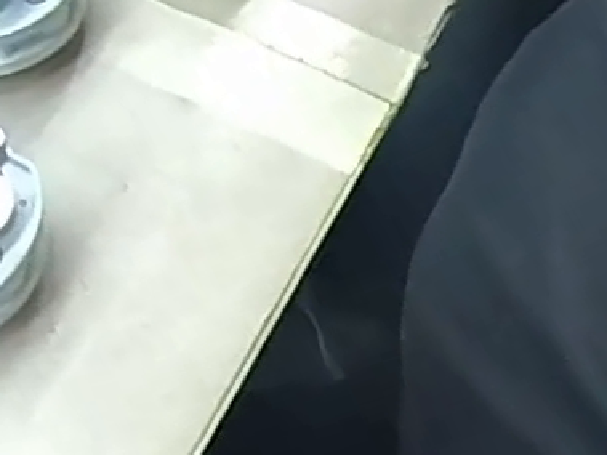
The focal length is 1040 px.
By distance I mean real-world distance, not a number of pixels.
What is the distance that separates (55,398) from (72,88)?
0.10m

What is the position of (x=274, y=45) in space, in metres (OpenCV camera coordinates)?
(-0.010, -0.060, 0.341)

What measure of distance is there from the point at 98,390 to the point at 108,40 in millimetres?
119

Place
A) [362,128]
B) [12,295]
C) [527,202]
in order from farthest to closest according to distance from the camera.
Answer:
[362,128]
[527,202]
[12,295]

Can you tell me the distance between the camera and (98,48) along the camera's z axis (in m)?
0.33

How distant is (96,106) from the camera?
1.065 feet

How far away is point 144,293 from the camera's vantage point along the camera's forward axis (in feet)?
0.96

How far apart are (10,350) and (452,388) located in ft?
0.44

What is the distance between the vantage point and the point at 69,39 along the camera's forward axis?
32.1 centimetres

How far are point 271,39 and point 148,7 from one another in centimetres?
4.2

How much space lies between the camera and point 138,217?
30.4 centimetres

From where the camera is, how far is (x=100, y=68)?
0.33m

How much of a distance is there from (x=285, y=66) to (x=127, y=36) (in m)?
0.05

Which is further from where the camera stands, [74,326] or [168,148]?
[168,148]

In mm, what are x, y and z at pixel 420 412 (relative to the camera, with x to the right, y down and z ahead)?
(40, 63, 360)

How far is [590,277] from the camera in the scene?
0.878 ft

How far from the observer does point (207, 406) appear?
0.28 m

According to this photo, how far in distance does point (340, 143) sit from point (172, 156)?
0.05m

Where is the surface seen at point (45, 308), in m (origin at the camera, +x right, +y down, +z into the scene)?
(-0.072, 0.022, 0.286)

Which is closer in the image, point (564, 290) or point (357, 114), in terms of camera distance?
point (564, 290)

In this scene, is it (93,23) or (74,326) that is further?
(93,23)

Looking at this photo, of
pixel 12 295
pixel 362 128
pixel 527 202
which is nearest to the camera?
pixel 12 295

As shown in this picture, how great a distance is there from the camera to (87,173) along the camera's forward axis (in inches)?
12.17
